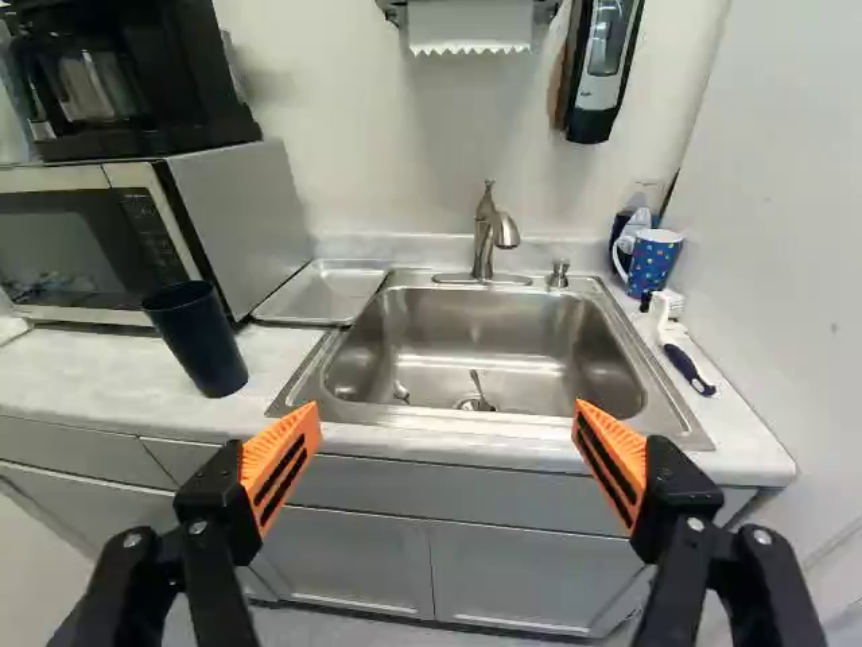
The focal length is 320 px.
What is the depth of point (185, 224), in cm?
46.6
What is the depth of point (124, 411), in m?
0.456
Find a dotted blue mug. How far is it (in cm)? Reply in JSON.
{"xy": [653, 260], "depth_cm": 63.5}
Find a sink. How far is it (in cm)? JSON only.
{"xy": [472, 353], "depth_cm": 81.9}
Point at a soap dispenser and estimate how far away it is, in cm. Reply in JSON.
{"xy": [602, 61], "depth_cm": 53.8}
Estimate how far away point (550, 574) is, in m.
0.575
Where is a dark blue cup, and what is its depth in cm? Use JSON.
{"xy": [197, 341], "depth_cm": 41.7}
